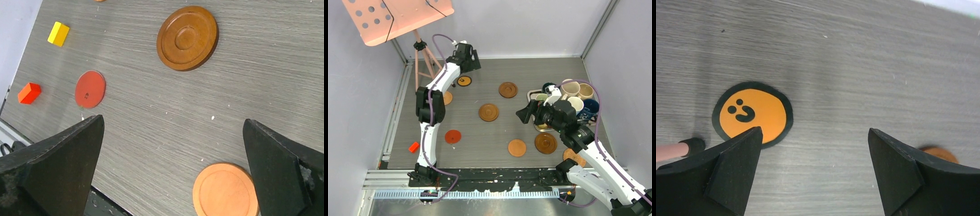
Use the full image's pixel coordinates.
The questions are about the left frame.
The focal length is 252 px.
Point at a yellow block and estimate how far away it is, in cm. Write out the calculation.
Position in the image: (58, 33)
Endpoints: (54, 44), (63, 24)
Size in the image = √((63 − 54)² + (44 − 24)²) = 22 px
Actual size ≈ 5.1 cm
Depth = focal length × actual size ÷ size in the image = 252 × 5.1 ÷ 22 = 58.4 cm
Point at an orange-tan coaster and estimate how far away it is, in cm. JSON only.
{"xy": [225, 196], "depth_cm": 32.9}
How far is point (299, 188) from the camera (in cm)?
8.2
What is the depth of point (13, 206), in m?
0.068
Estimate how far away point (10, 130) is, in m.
0.631
